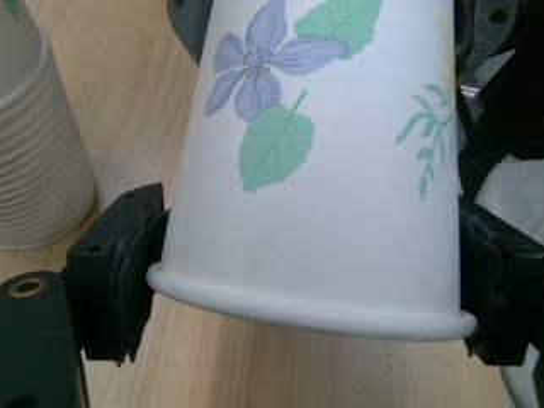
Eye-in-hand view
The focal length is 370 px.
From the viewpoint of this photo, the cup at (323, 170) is 0.059 m away.
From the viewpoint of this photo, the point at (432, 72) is 0.066 m away.
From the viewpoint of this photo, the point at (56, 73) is 0.146 m away.
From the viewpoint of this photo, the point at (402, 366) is 0.198 m away.
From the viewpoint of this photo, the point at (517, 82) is 0.332 m away.
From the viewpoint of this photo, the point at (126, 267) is 0.071 m away.
